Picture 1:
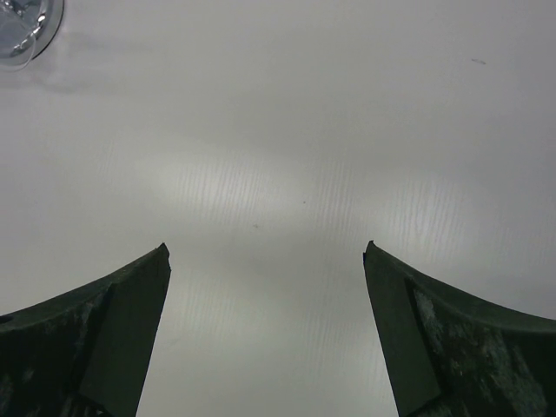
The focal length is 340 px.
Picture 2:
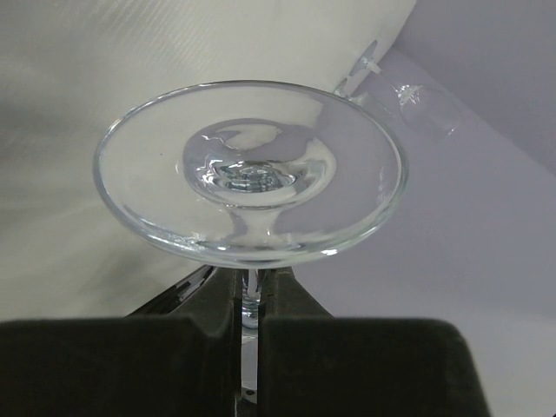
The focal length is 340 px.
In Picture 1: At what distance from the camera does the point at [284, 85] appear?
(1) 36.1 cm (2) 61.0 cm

(1) 36.1 cm

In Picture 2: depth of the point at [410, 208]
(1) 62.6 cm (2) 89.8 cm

(2) 89.8 cm

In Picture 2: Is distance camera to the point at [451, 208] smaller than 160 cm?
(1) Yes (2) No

(1) Yes

